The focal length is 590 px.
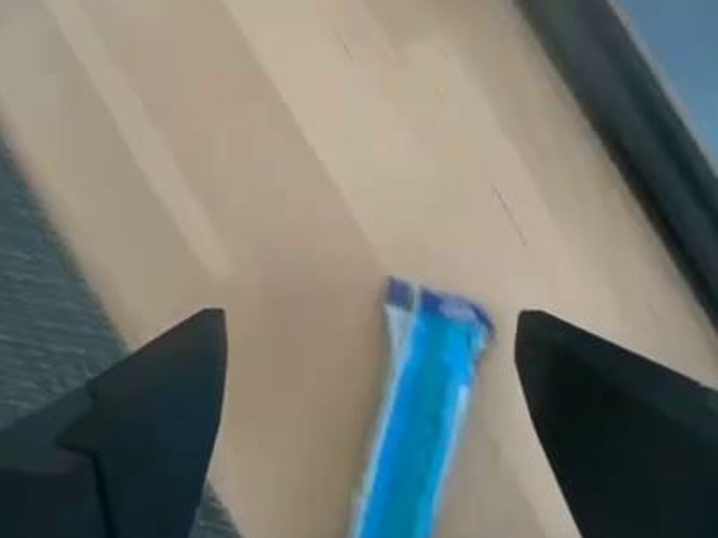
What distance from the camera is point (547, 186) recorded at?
0.749 feet

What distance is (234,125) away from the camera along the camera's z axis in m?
0.22

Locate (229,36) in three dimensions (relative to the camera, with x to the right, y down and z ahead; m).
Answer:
(-0.050, -0.088, 0.216)

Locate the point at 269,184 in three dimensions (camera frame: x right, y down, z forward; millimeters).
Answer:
(-34, -32, 217)

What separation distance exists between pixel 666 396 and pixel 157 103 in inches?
7.64

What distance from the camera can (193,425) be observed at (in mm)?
93

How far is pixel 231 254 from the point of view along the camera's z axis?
0.21 m

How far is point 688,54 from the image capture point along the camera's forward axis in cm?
22.6

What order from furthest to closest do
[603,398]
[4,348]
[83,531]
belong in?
[4,348] → [603,398] → [83,531]

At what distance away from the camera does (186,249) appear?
212 mm

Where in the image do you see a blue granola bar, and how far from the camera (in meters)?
[420, 414], 0.202 meters

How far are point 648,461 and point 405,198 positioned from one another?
156mm

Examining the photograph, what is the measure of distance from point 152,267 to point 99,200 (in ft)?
0.10

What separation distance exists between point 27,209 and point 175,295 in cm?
6.3

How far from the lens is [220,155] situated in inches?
8.45

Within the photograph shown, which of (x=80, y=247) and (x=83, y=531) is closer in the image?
(x=83, y=531)

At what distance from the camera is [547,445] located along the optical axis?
9.9 cm

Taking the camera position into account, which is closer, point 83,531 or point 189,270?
point 83,531
